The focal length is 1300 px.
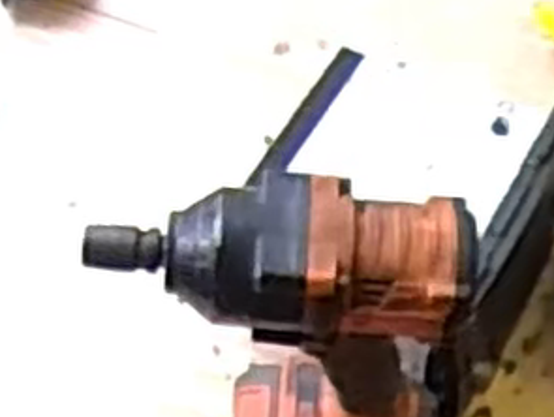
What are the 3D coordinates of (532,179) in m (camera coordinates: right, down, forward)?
(0.168, -0.019, 0.854)

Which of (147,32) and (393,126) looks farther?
(147,32)

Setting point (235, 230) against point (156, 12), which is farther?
point (156, 12)

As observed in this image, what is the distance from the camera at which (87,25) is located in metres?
1.14

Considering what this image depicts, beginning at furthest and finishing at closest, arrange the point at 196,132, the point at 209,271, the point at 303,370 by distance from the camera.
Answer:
the point at 196,132, the point at 303,370, the point at 209,271

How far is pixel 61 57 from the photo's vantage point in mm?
1115

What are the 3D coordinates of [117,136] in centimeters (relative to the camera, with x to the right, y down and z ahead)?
(-13.2, -6.0, 107.7)

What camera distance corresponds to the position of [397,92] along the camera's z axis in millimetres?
905

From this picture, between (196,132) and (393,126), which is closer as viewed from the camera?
(393,126)

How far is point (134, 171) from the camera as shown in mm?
1060

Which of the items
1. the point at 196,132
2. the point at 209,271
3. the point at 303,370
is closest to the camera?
the point at 209,271

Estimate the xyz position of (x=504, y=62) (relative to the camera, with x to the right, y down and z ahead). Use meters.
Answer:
(0.187, -0.120, 1.064)

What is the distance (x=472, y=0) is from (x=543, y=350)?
0.34 metres

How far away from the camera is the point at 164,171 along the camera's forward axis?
106.5 centimetres

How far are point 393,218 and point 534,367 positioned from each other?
0.32m

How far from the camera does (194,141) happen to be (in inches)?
42.47

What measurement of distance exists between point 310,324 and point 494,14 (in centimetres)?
54.6

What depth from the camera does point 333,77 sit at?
3.040 feet

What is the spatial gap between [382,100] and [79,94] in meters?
0.31

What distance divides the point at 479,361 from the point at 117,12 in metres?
0.48

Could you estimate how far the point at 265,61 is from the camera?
1110 mm

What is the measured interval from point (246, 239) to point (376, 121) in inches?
10.52

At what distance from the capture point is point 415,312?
0.64 meters
